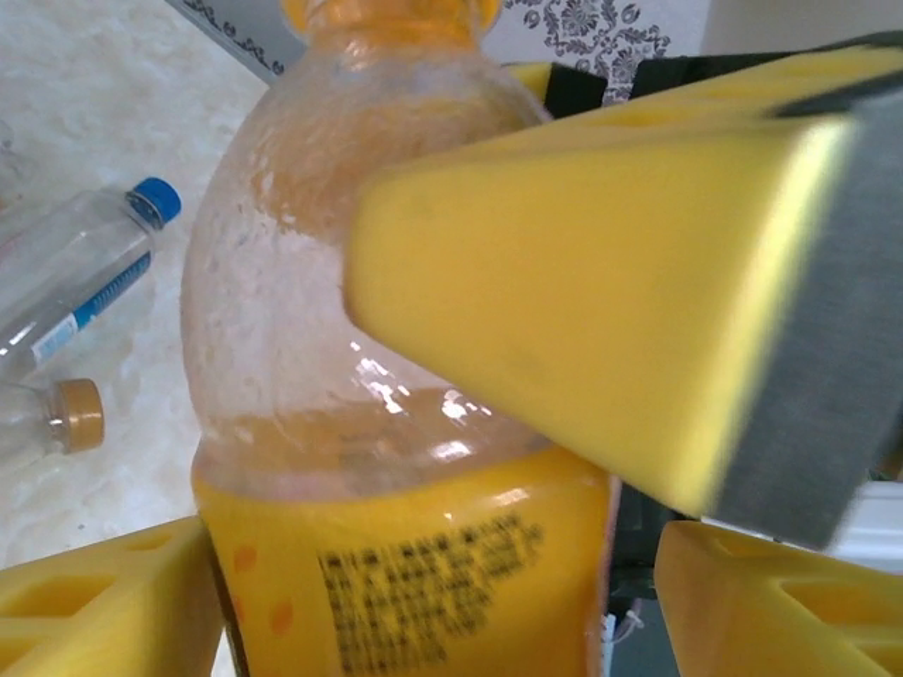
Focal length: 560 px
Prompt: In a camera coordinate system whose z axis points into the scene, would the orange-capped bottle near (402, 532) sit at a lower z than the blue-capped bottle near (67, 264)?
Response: Yes

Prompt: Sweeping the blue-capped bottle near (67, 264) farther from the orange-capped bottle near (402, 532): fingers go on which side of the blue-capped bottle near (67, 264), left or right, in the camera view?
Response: Right

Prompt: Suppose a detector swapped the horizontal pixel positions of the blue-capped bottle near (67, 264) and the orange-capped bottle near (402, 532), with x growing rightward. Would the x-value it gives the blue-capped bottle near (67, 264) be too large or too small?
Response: Too large

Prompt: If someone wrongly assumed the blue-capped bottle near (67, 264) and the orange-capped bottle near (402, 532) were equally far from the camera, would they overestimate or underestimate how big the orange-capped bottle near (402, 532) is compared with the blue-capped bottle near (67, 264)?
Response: Overestimate

